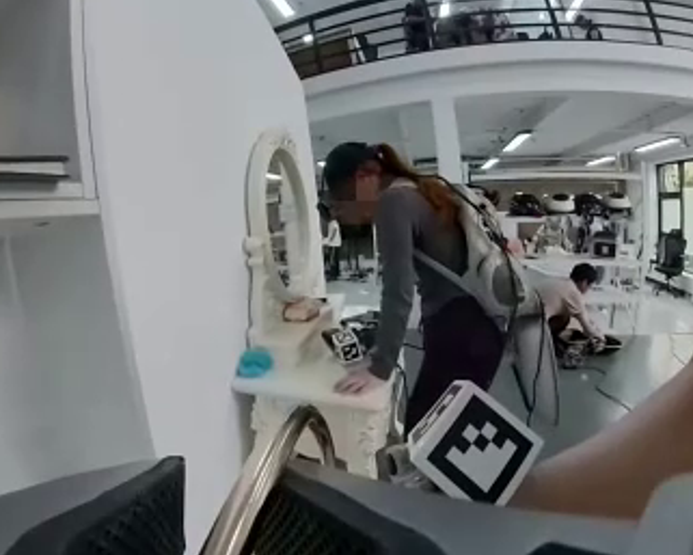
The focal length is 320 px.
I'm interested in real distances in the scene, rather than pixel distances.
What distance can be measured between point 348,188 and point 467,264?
39.6cm

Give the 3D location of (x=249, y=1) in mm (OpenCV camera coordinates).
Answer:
(-328, -1282, 1228)

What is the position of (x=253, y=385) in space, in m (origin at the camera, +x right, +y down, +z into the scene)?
(-0.271, 0.337, 0.952)

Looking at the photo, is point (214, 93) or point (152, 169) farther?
point (214, 93)

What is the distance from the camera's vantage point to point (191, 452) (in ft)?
2.376

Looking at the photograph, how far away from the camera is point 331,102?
3.620 m

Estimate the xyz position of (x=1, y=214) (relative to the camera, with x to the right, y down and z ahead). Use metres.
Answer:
(-0.248, -0.055, 0.150)

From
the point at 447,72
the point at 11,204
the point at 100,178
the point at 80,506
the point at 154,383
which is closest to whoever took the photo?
the point at 80,506

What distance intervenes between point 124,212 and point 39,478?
0.531m

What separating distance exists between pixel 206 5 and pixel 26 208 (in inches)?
45.02

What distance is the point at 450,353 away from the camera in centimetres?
103.5

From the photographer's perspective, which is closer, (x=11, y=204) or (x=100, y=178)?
(x=11, y=204)

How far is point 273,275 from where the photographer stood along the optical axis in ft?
3.841

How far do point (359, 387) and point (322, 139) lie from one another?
405.4cm

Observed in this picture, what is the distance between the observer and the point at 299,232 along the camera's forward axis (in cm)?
159.0

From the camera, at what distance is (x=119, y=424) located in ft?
0.964

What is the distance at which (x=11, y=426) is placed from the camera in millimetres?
277

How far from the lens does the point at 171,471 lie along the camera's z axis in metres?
0.076

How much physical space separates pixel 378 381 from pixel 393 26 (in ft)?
14.276

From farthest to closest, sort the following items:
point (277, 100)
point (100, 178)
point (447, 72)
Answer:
1. point (447, 72)
2. point (277, 100)
3. point (100, 178)

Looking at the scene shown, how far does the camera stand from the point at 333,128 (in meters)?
4.024

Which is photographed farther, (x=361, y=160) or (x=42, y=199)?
(x=361, y=160)

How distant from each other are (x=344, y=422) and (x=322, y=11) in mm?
4441
